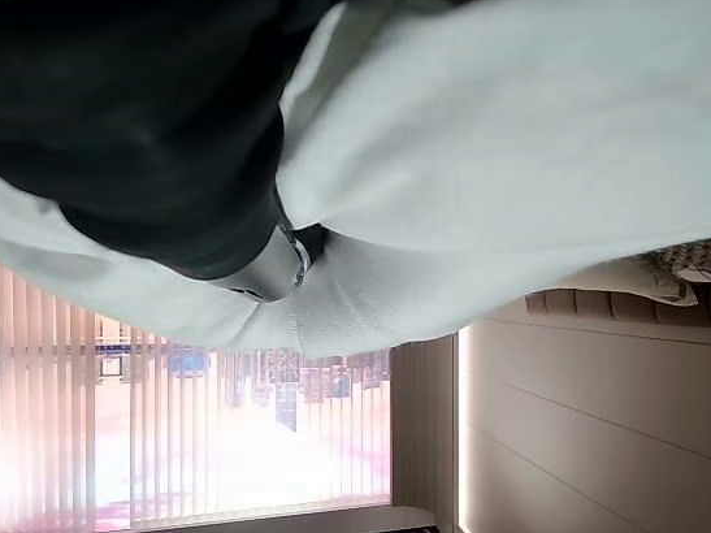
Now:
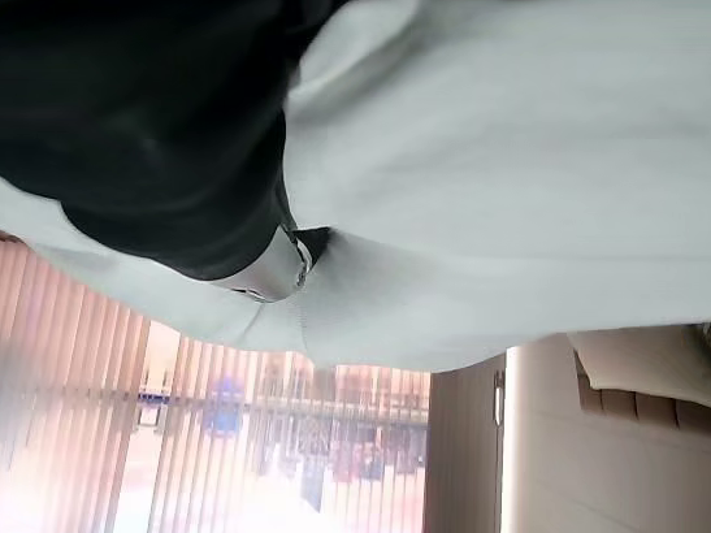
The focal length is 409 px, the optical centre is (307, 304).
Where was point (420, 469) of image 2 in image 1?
[385, 382]
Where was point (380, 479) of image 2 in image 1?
[349, 395]
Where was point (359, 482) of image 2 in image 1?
[330, 401]
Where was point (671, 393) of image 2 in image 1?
[607, 286]
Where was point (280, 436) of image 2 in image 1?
[249, 369]
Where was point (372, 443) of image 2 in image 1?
[339, 365]
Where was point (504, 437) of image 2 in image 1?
[459, 343]
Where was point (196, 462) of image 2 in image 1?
[169, 402]
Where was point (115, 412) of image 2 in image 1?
[74, 367]
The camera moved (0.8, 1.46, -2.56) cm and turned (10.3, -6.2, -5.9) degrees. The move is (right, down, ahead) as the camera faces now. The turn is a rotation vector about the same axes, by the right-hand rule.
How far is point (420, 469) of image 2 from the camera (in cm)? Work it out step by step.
Same point in image 1: (385, 382)
Lens distortion: small
With the camera's turn undone = (385, 382) rotated by (-10.3, 6.2, 5.9) degrees = (425, 476)
Parallax in y = 476 - 469 = 7 px, too small to triangulate
Depth ≈ 181.7 cm
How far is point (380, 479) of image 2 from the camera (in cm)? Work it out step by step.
Same point in image 1: (349, 395)
Lens distortion: small
With the camera's turn undone = (349, 395) rotated by (-10.3, 6.2, 5.9) degrees = (384, 485)
Parallax in y = 485 - 479 = 6 px, too small to triangulate
Depth ≈ 180.2 cm
